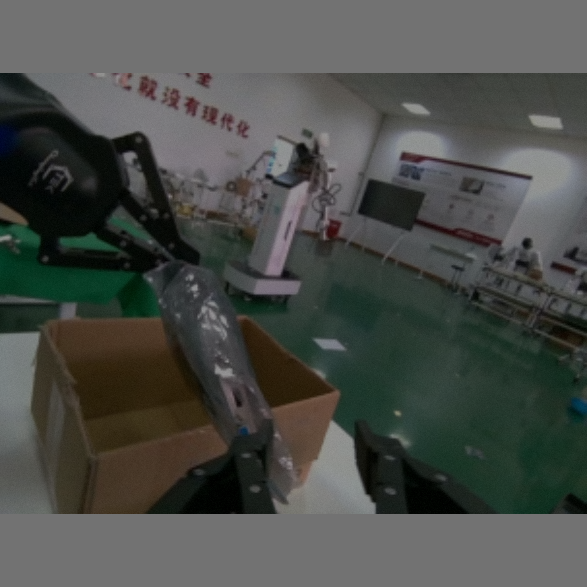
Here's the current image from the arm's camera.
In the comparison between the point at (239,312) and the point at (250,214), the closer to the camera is the point at (239,312).
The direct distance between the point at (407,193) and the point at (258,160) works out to 9.1 ft.
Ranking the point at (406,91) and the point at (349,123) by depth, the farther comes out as the point at (349,123).
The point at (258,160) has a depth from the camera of 19.8 ft.
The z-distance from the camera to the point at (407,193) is 21.6 ft.
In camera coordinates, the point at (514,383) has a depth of 10.7 ft.
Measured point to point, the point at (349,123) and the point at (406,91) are 4.1 ft apart.
